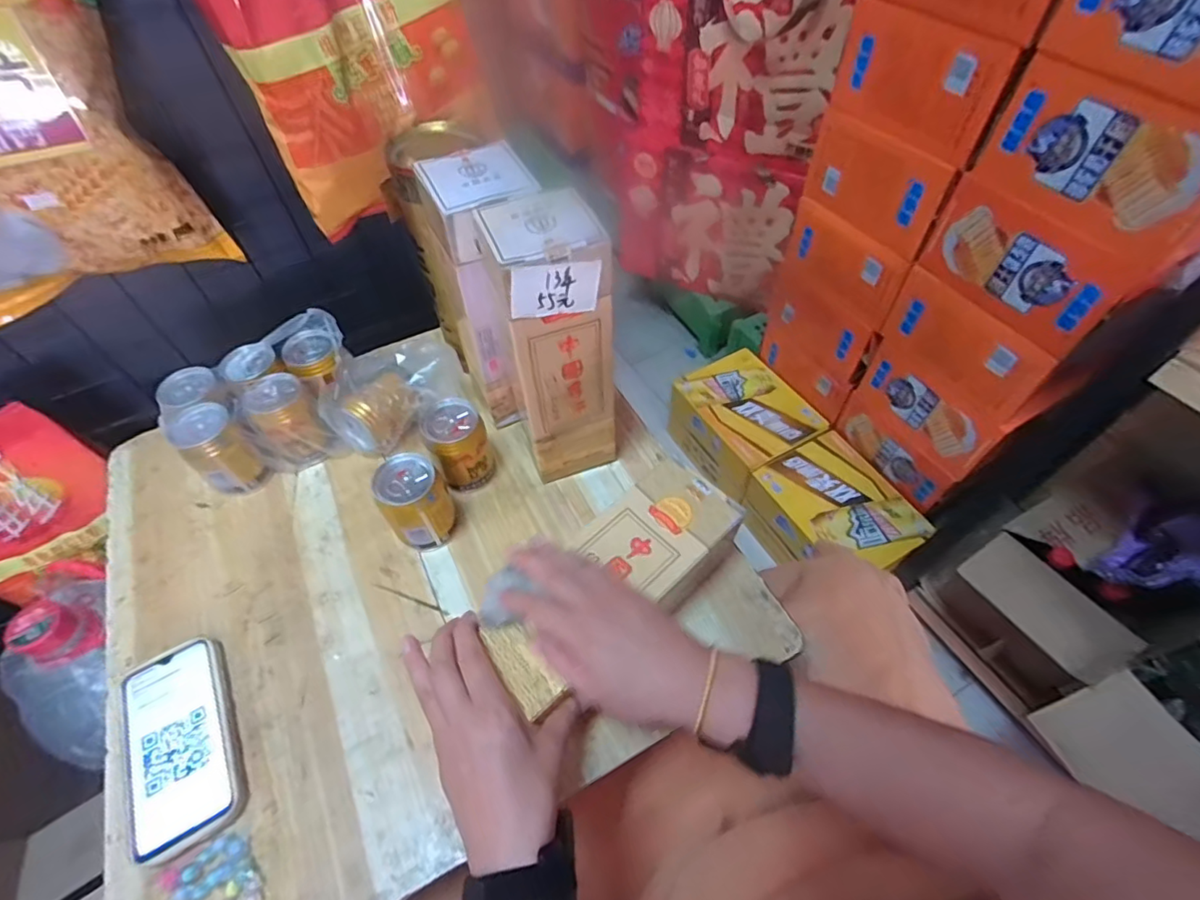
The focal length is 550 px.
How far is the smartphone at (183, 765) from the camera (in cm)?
46.9
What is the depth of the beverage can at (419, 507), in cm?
55.1
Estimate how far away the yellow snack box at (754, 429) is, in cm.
120.2
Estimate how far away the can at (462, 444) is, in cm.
59.3
